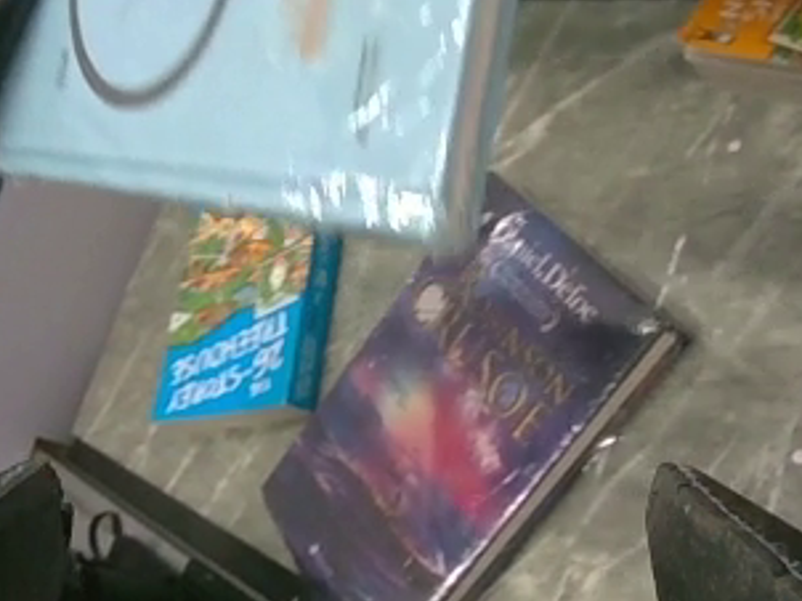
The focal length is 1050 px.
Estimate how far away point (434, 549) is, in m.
0.471
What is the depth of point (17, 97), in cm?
33.6
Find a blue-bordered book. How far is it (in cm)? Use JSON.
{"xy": [253, 307], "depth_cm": 64.1}
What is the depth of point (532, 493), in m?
0.443
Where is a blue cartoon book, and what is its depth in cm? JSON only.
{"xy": [503, 365], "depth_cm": 47.4}
